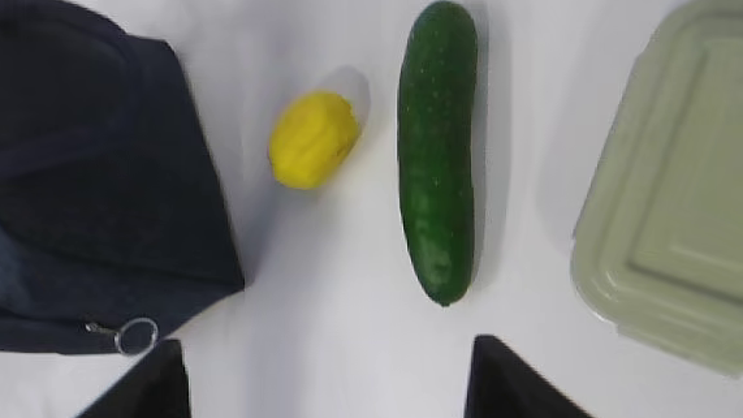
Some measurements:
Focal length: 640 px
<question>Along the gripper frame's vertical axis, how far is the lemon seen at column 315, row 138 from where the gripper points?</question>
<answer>down by 1.1 in</answer>
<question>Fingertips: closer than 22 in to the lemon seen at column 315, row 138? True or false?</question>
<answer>true</answer>
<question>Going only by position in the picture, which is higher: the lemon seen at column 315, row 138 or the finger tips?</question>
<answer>the lemon seen at column 315, row 138</answer>
